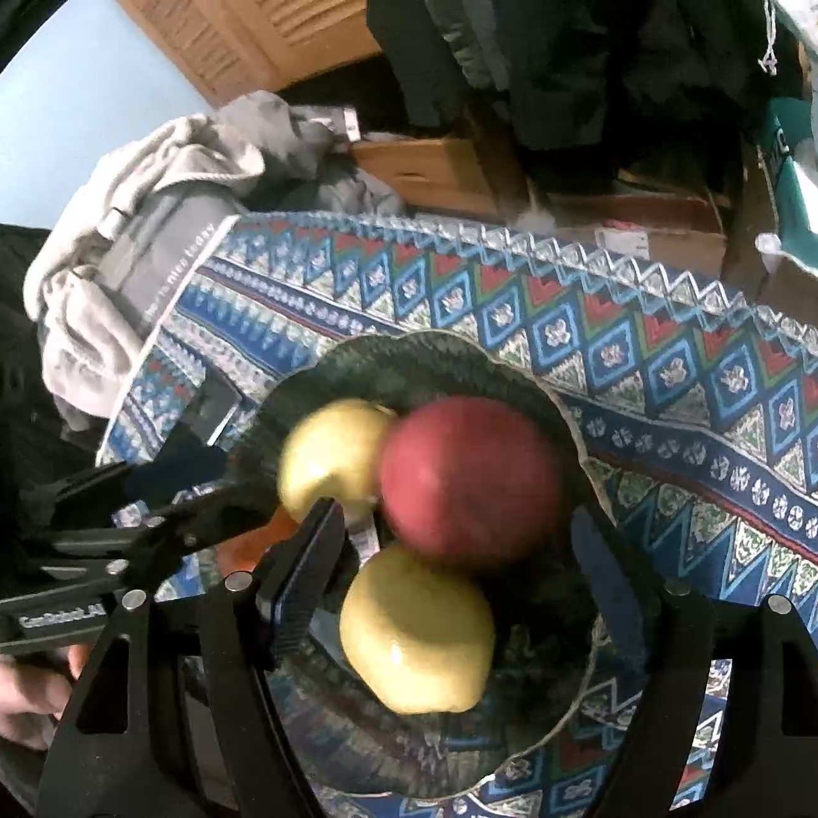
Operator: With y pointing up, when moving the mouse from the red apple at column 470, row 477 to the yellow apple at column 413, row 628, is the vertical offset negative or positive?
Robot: negative
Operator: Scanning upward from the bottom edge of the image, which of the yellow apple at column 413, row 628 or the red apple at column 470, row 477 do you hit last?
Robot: the red apple
